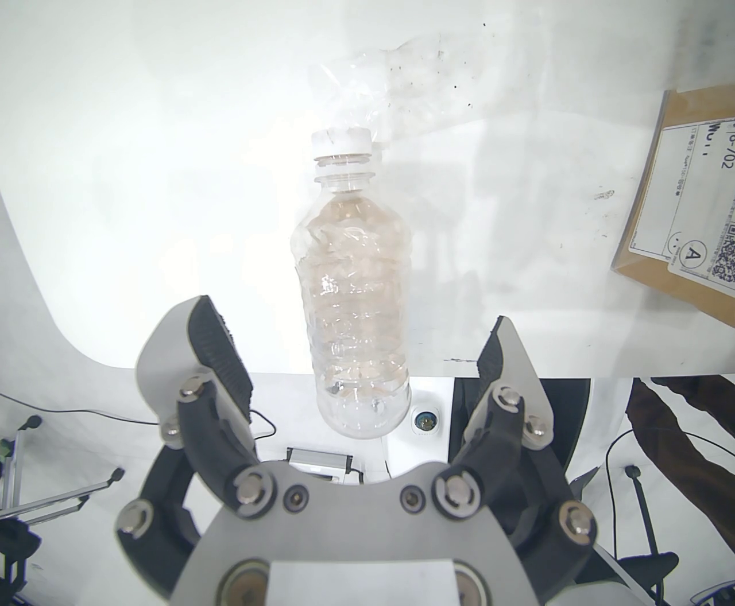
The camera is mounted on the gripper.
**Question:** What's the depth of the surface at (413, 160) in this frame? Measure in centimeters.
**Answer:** 16.5

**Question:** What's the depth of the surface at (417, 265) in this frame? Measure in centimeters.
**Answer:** 19.4

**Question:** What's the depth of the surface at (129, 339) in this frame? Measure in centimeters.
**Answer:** 23.5

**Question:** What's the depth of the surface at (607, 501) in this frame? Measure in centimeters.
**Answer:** 123.5

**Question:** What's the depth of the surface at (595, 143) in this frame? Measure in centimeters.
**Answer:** 15.4

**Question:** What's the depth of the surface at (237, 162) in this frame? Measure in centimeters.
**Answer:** 17.0

